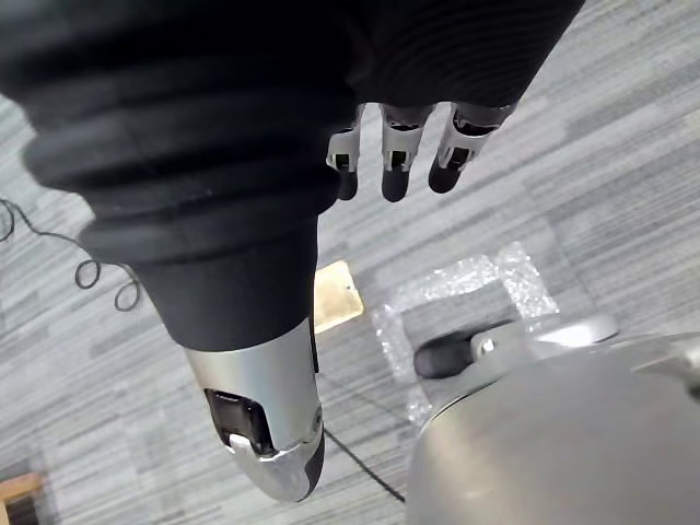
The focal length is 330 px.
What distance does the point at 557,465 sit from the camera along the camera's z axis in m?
0.134

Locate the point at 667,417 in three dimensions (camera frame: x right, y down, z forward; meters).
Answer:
(0.130, 0.056, 0.129)

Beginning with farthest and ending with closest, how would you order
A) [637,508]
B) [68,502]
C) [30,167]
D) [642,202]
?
1. [68,502]
2. [642,202]
3. [637,508]
4. [30,167]

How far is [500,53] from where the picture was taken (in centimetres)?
6.0

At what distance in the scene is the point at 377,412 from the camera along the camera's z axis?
1.968 ft

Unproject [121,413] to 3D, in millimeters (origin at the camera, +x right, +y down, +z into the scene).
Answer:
(-506, 320, 763)

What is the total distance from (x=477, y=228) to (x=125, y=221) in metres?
0.621

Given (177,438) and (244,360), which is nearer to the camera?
(244,360)

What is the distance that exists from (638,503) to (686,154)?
708 millimetres

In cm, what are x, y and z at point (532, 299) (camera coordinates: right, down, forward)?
(32.3, 4.0, 56.0)

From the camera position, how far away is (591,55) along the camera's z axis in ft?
1.984

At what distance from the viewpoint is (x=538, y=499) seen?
0.413ft

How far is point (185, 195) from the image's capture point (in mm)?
46

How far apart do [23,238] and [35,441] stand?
57.6 cm

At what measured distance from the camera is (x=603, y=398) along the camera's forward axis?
0.514 ft

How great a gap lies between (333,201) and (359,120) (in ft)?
0.264

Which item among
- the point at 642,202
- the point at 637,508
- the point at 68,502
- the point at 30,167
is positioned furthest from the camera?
the point at 68,502

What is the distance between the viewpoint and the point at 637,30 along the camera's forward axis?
588 mm

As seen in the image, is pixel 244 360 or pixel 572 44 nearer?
pixel 244 360

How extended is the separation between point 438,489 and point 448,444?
0.086 feet

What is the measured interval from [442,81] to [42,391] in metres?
1.166

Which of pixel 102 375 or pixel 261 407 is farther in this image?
pixel 102 375

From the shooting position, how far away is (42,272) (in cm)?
92.1
